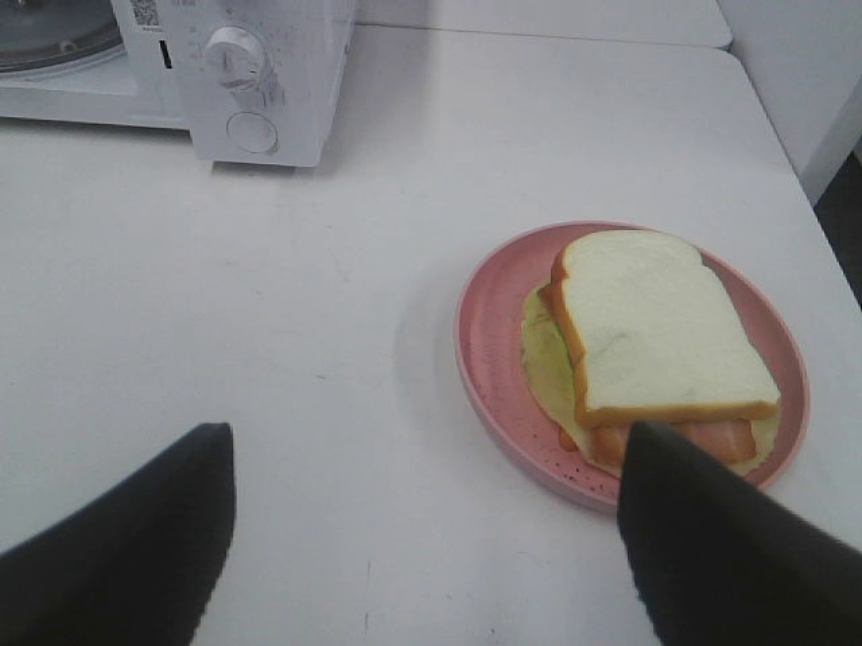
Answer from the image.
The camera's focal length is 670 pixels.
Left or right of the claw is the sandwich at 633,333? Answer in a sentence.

With respect to the fingers, the sandwich at 633,333 is located on the right.

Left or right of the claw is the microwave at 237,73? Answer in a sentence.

With respect to the fingers, the microwave at 237,73 is located on the left.

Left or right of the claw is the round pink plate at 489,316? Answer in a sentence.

With respect to the fingers, the round pink plate at 489,316 is located on the right.

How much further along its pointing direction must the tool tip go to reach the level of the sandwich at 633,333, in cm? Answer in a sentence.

The fingertips would come level with the sandwich at 633,333 after a forward move of 25.1 centimeters.

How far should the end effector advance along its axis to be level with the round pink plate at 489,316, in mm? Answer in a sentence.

Only counting the approach direction, the round pink plate at 489,316 is forward of the fingertip plane by 306 millimeters.

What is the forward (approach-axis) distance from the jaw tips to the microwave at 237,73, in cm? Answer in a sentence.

The forward offset of the microwave at 237,73 from the gripper's fingertips along the tool axis is 36.0 centimeters.

